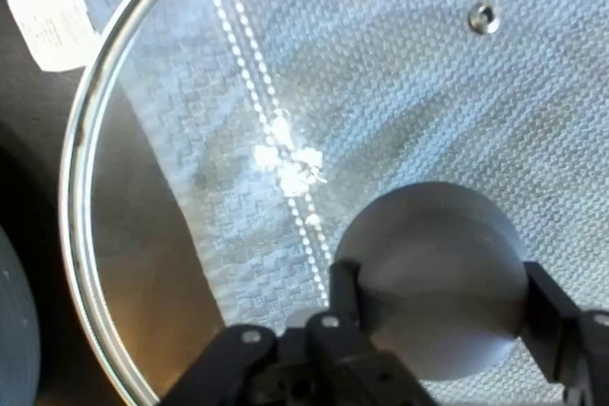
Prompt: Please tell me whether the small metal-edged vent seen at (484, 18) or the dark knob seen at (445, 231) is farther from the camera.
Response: I'd go with the small metal-edged vent.

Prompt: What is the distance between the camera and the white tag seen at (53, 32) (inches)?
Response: Depth: 9.3 inches.

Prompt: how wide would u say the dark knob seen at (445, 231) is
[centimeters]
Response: Just about 5.3 centimeters.

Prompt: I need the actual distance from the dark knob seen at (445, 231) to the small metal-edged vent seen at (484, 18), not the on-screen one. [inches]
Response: I'd say 5.7 inches.

